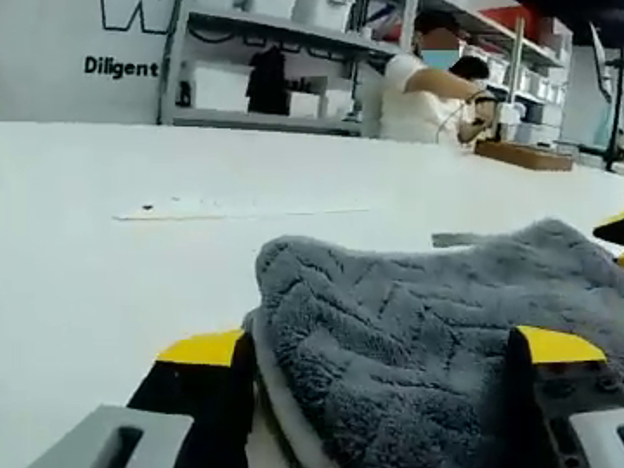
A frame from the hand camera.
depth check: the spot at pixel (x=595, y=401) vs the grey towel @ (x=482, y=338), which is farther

The grey towel @ (x=482, y=338) is the farther one.

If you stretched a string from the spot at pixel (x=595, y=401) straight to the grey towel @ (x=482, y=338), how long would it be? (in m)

I'd say 0.06 m.

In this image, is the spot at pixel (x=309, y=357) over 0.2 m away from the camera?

No

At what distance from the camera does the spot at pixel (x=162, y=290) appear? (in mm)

The camera is 194 mm from the spot at pixel (x=162, y=290).

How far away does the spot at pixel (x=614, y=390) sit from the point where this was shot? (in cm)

Somewhere near 6 cm.

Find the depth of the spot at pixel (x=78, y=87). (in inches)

About 76 in.

